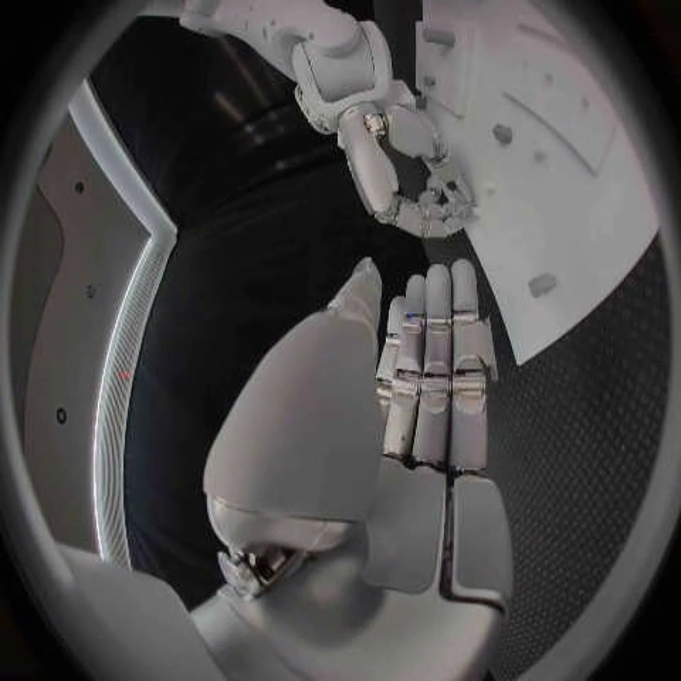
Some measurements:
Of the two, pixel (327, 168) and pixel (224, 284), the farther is pixel (327, 168).
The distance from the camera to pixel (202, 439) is 66 centimeters.
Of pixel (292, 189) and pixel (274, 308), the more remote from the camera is pixel (292, 189).
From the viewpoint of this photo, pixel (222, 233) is 114 centimeters away.
